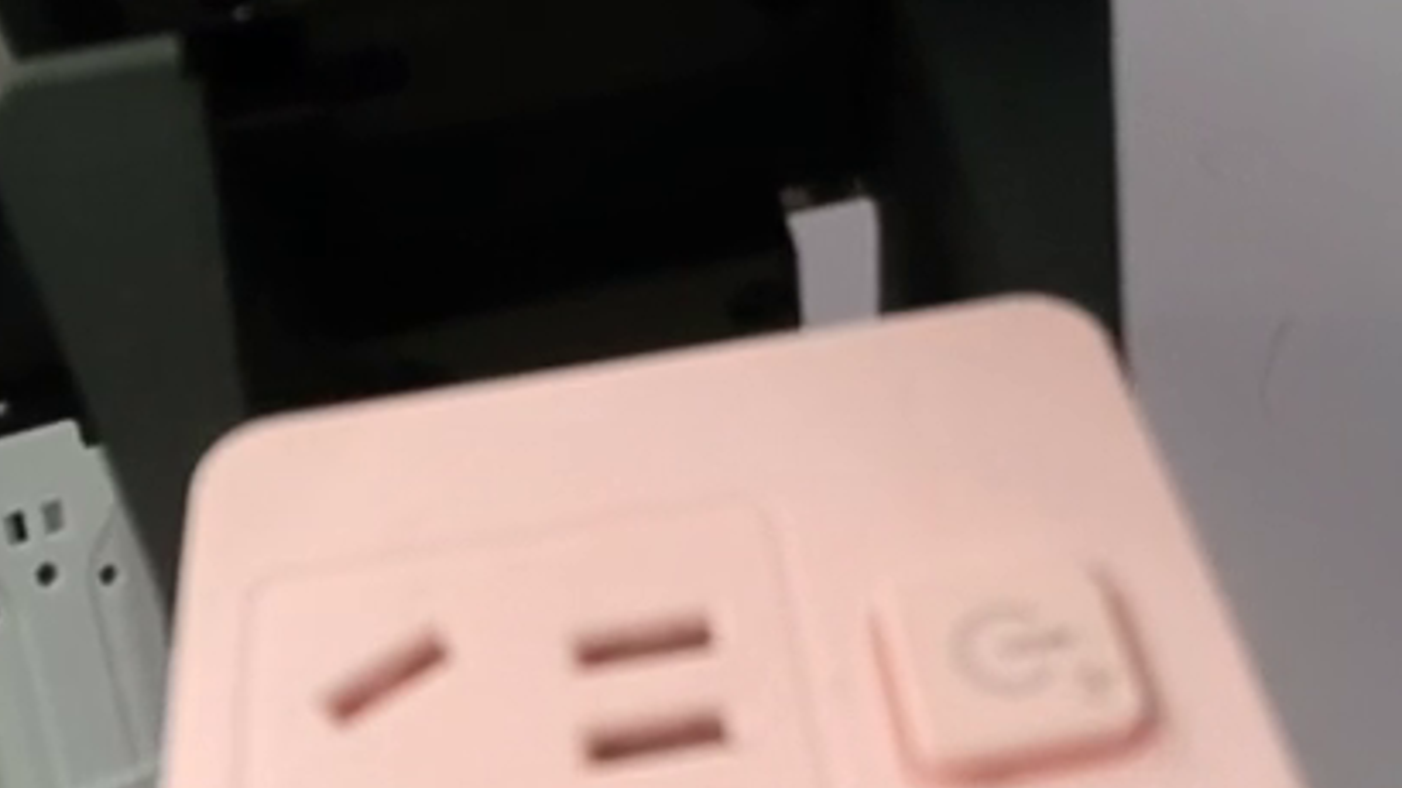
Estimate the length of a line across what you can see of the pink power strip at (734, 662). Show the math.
Actual size ≈ 5.6 cm
Opposite edges: (176, 662), (1249, 662)
Size in pixels = 1249 − 176 = 1073 px
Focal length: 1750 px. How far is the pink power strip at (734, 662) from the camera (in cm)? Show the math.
Distance = focal length × actual size ÷ size in pixels = 1750 × 5.6 ÷ 1073 = 9.1 cm
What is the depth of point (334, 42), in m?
0.143
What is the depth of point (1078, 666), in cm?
8.3
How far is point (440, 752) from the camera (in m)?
0.083
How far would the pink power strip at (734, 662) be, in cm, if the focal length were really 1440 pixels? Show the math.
Distance = focal length × actual size ÷ size in pixels = 1440 × 5.6 ÷ 1073 = 7.5 cm
